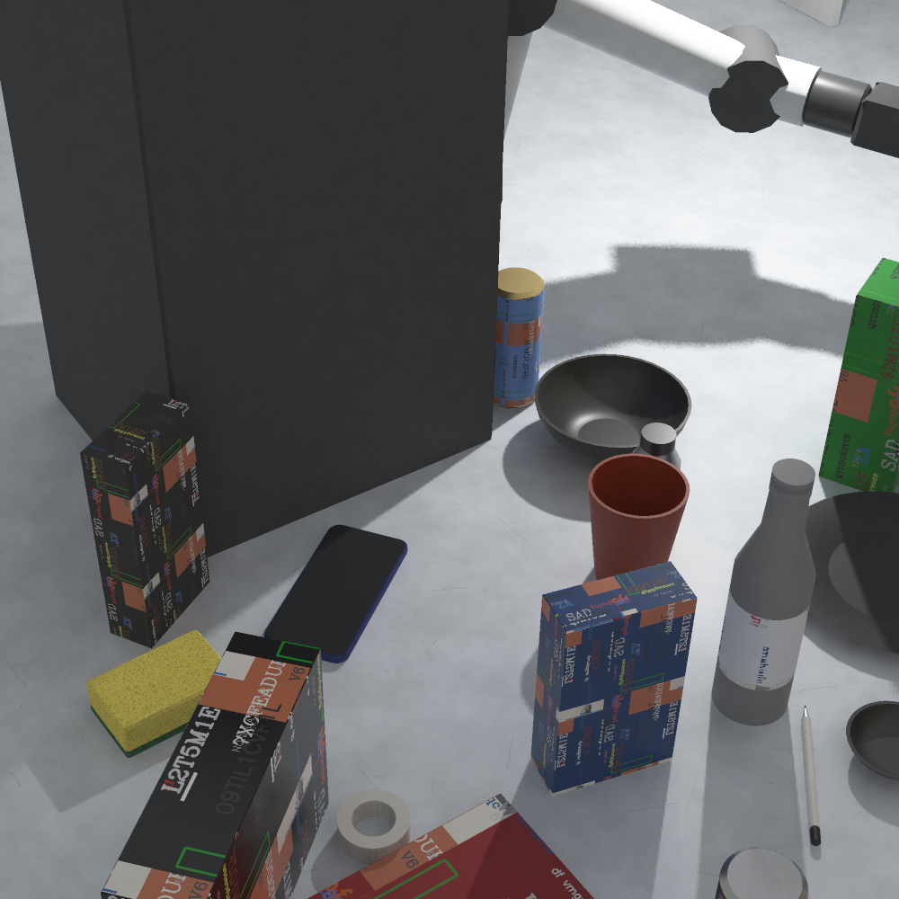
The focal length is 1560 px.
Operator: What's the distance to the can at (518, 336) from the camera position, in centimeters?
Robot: 147 cm
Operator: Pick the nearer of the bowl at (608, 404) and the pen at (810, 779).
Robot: the pen
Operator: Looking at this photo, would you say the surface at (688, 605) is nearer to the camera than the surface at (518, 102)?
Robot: yes
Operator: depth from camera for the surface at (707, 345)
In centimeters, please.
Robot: 162 cm
